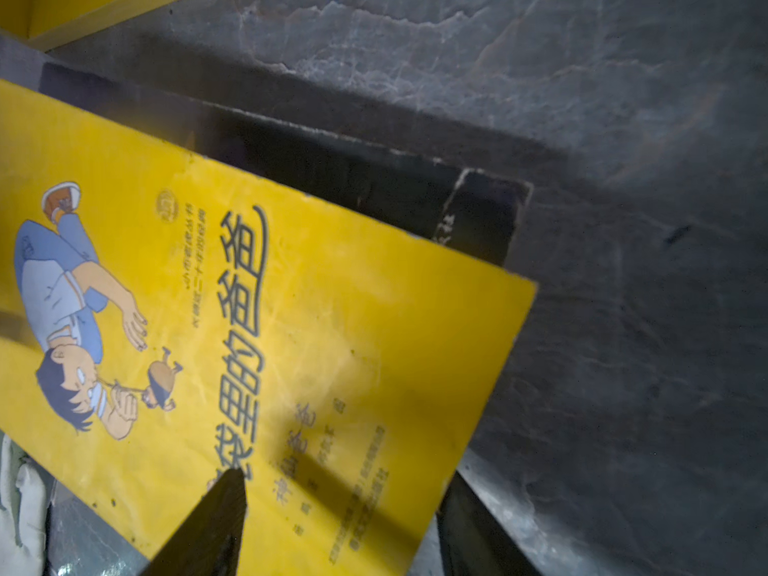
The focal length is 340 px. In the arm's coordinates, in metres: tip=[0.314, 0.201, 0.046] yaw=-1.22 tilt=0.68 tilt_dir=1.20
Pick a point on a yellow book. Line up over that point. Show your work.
Yellow book: pixel (206, 324)
Where the gripper would land: (334, 487)
Error right in the image ~ -0.042 m
Error up in the image ~ 0.041 m
Image right, in the arm's axes = (cos(yaw), sin(yaw)) = (cos(-1.22), sin(-1.22)) = (0.344, -0.939)
Image up, in the arm's axes = (-sin(yaw), cos(yaw)) = (0.939, 0.344)
Move = error right * image right + error up * image up = -0.042 * (0.344, -0.939) + 0.041 * (0.939, 0.344) = (0.024, 0.054) m
New position = tip + move = (0.314, 0.201) + (0.024, 0.054) = (0.338, 0.255) m
Distance to move = sqrt(0.024**2 + 0.054**2) = 0.059 m
Already lined up (within 0.02 m)? 0.059 >= 0.02, so no
